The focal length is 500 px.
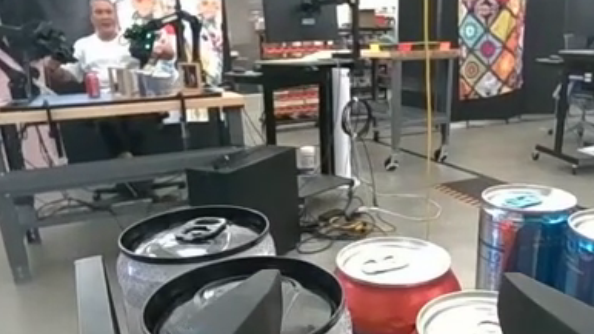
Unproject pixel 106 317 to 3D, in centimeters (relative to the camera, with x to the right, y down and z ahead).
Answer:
(-6.2, 5.0, 16.7)

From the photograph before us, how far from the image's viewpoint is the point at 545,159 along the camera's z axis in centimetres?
419.3

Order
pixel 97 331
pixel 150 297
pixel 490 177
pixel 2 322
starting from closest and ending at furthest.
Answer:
pixel 150 297 < pixel 97 331 < pixel 2 322 < pixel 490 177

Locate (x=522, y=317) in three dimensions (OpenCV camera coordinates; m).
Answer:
(0.042, 0.028, 0.088)

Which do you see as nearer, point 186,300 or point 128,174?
point 186,300

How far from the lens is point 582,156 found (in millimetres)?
3839

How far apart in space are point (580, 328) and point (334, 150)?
11.276 ft

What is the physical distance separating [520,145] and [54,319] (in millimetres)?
4180

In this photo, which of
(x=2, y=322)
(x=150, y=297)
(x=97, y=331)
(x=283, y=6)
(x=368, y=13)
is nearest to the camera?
(x=150, y=297)

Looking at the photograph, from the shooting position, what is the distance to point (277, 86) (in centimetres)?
334.0

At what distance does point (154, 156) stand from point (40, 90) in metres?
0.81

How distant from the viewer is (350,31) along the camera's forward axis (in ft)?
11.34

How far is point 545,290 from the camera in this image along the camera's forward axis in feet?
0.29

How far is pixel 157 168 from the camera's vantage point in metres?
2.59

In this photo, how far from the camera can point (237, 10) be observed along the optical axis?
408.6 centimetres

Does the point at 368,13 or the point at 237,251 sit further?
the point at 368,13

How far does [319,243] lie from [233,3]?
2.21m

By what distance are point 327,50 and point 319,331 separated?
3.46 metres

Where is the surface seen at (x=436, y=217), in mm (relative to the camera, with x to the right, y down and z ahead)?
(881, 320, 3069)

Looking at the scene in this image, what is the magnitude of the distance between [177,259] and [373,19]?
5.12m

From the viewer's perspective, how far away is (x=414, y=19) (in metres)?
4.89

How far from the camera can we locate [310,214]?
327.9 cm
